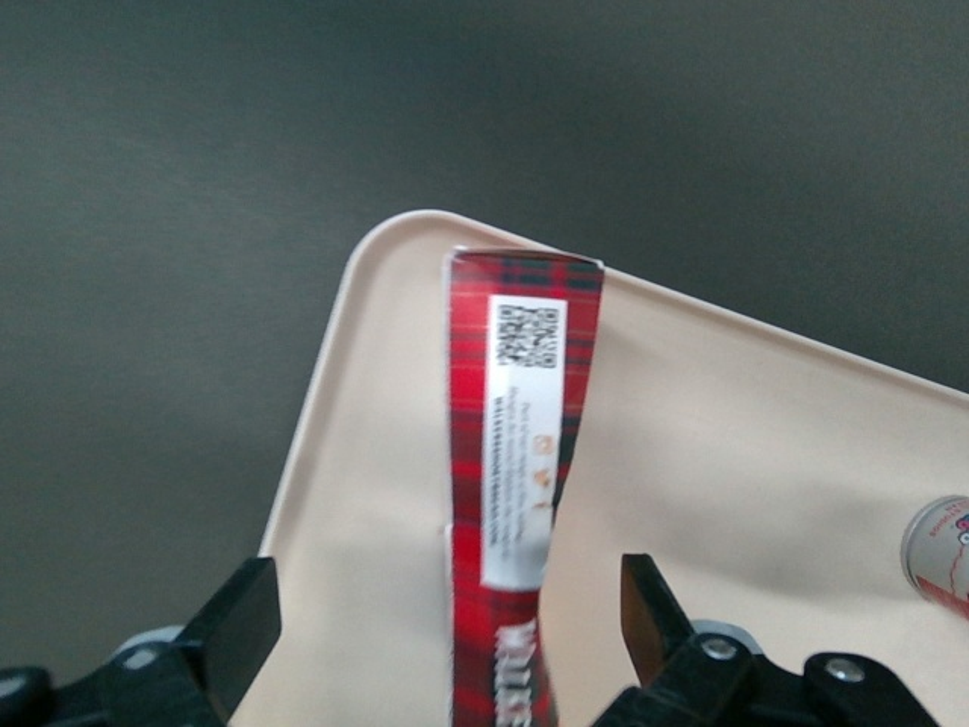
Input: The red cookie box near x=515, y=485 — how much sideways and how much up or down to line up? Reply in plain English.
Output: The offset is 1.8 centimeters right and 2.9 centimeters up.
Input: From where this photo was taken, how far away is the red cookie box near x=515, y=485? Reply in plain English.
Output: I'd say 13.8 centimeters.
